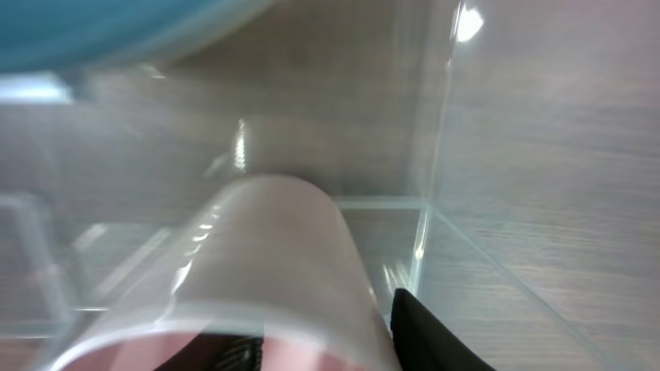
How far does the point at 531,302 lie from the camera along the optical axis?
17.7 cm

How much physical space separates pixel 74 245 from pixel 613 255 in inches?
10.26

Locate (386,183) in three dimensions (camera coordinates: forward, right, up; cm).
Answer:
(14.7, 2.4, 0.1)

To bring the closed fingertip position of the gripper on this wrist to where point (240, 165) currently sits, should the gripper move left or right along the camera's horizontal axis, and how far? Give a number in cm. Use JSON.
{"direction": "left", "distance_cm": 3.7}

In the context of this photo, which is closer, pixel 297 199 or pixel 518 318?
pixel 297 199

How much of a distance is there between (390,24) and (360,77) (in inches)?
0.86

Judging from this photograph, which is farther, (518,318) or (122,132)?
(518,318)

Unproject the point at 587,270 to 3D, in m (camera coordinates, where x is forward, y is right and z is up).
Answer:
(0.171, 0.132, -0.043)

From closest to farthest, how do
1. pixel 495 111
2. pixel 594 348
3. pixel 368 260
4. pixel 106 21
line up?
pixel 106 21 → pixel 495 111 → pixel 368 260 → pixel 594 348

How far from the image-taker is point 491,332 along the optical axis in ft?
0.600

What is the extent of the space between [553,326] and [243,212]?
0.179 m

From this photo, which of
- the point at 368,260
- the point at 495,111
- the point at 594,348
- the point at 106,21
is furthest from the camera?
the point at 594,348

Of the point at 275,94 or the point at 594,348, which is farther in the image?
the point at 594,348

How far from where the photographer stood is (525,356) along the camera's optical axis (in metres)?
0.191

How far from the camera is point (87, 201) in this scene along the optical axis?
0.470 ft

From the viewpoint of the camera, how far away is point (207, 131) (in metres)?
0.135

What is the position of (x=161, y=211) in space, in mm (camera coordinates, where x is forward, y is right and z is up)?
(147, -75, -11)

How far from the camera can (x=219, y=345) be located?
63 millimetres

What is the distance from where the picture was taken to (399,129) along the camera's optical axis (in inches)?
5.45

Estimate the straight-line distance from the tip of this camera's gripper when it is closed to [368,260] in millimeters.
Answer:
68

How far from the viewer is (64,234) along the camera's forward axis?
14.9cm

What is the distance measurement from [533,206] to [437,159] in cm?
5.4

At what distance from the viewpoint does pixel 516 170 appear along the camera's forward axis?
14.8cm

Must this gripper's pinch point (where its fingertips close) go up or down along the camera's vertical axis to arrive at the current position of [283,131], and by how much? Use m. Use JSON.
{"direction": "up", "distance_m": 0.056}

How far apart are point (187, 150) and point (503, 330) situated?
0.186 metres

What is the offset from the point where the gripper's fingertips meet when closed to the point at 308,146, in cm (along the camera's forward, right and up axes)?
(4.4, -0.8, 5.0)

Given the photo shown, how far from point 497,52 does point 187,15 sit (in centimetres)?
11.7
